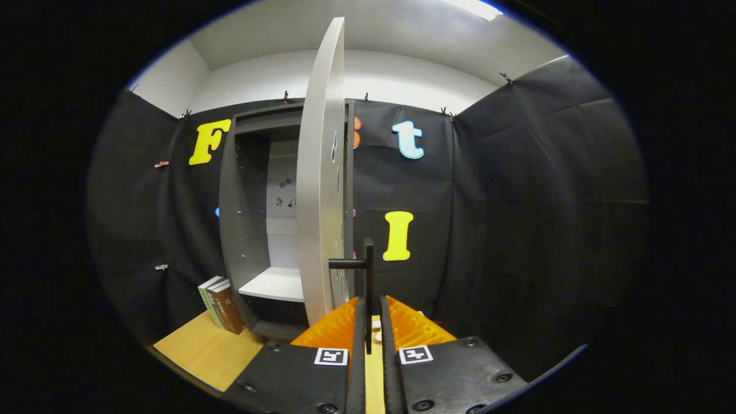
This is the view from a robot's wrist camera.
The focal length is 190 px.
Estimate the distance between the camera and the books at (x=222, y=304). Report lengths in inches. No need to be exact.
approximately 19 inches

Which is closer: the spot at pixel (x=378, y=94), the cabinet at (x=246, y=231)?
the cabinet at (x=246, y=231)

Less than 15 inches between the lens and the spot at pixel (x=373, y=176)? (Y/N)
N

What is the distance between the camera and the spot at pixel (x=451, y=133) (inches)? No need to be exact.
approximately 40 inches

